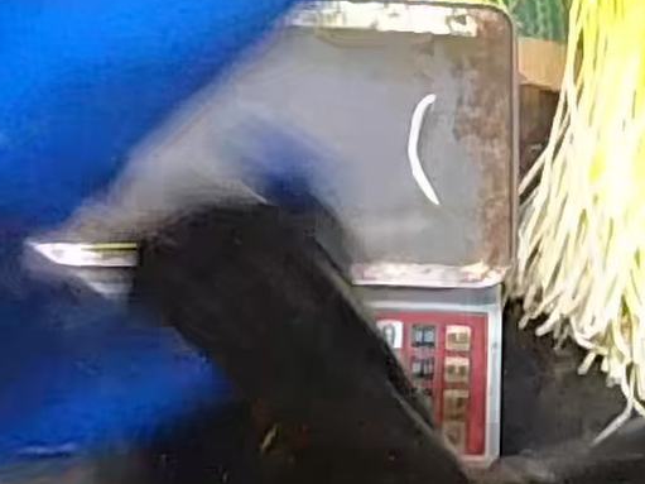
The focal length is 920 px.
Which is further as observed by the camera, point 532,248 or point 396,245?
point 532,248

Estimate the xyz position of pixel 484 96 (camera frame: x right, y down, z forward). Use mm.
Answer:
(110, -99, 618)

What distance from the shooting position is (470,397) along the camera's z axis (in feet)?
1.87

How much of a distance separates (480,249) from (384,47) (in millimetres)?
180

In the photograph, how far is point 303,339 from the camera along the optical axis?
21.78 inches

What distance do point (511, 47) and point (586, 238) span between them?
14.5cm

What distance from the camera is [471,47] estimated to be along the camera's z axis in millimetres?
643

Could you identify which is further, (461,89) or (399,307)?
(461,89)

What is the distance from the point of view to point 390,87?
64.3 centimetres

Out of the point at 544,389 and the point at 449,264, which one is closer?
the point at 449,264

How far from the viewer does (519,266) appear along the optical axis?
0.65 metres

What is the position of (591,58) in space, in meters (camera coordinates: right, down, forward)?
(0.217, -0.148, 0.719)

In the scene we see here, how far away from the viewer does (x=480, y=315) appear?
575mm

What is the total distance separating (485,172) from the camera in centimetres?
58.8

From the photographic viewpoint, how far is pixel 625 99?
0.68 metres

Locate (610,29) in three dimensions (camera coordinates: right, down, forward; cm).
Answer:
(23.7, -17.5, 72.8)

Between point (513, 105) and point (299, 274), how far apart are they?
0.619 ft

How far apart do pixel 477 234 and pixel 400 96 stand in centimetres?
13.0

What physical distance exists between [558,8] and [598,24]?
0.186 ft

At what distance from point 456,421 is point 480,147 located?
177 mm

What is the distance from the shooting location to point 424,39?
656 millimetres
